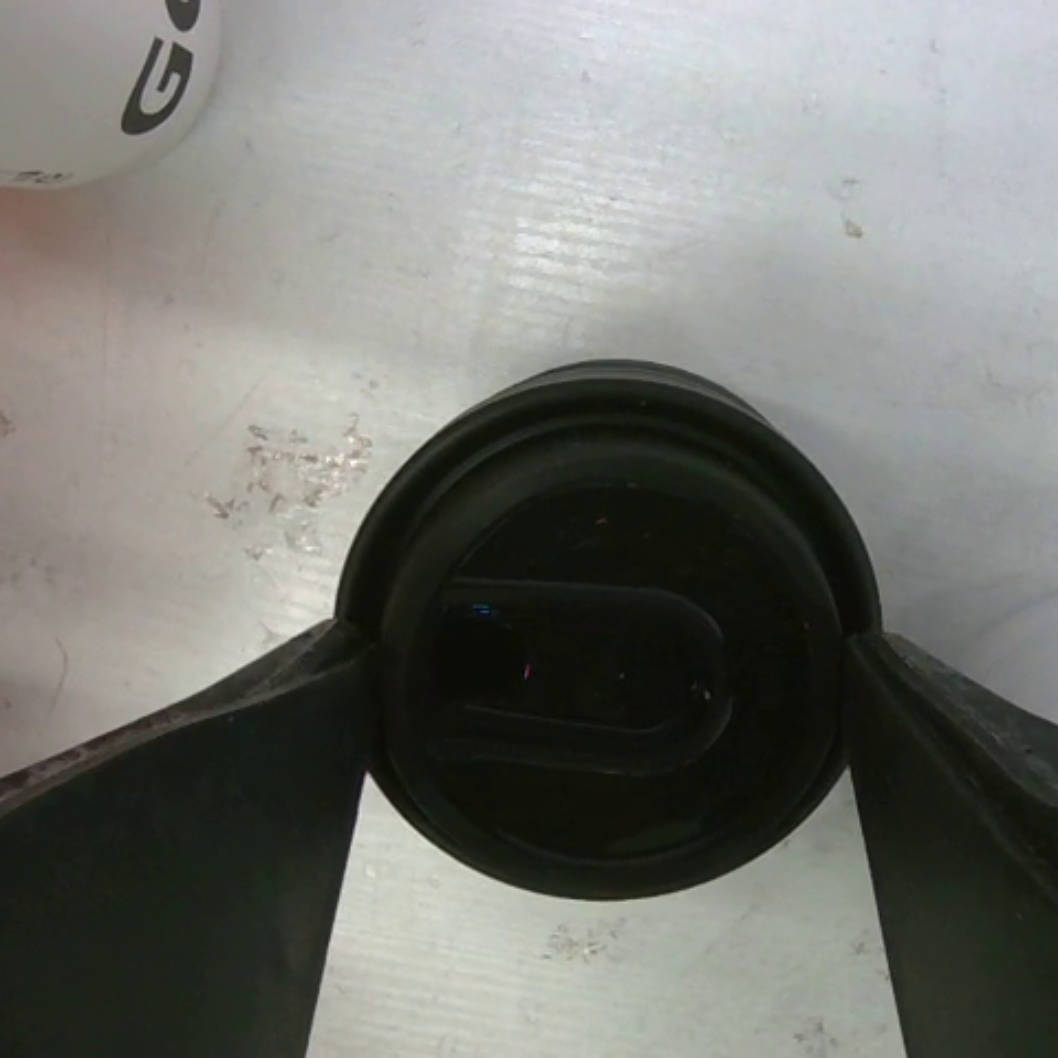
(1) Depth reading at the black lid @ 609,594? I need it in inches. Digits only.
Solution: 5.5
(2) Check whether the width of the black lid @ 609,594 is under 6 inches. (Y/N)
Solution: Y
